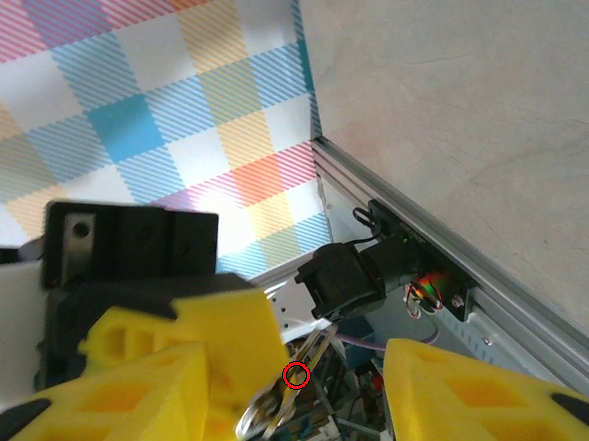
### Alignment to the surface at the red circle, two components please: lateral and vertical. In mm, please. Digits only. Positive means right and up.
[0, -13]

